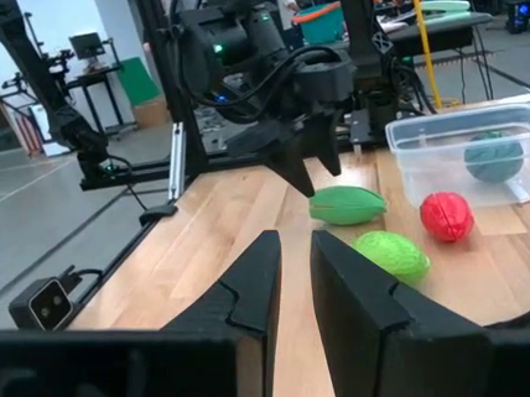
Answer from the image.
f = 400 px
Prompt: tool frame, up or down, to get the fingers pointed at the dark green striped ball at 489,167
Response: down

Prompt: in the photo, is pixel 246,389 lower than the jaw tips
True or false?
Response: true

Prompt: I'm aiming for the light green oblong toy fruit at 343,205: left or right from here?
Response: right

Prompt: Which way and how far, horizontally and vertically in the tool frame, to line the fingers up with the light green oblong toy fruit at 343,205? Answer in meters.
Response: right: 0.082 m and down: 0.136 m

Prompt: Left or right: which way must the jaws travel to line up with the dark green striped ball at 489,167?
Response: right

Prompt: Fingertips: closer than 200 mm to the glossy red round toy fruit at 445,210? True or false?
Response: false

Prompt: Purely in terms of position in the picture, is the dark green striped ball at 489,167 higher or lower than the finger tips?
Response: higher

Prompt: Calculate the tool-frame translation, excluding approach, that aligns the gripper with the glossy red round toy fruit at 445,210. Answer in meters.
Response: right: 0.169 m and down: 0.114 m

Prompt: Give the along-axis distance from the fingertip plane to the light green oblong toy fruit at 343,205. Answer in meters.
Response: 0.321 m

